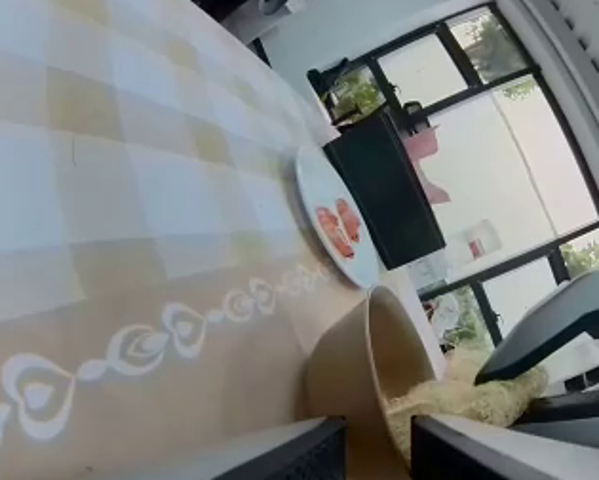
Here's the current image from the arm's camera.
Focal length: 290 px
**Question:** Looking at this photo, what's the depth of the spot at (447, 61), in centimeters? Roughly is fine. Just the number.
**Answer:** 251

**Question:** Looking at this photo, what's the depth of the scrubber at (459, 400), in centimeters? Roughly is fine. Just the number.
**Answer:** 11

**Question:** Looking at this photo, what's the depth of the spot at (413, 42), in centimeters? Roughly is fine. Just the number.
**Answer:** 266

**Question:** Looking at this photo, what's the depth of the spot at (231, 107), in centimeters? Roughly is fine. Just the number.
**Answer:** 20

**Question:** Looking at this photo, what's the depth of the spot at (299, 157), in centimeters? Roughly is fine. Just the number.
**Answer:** 24

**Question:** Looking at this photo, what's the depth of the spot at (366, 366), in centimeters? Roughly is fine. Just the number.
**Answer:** 9

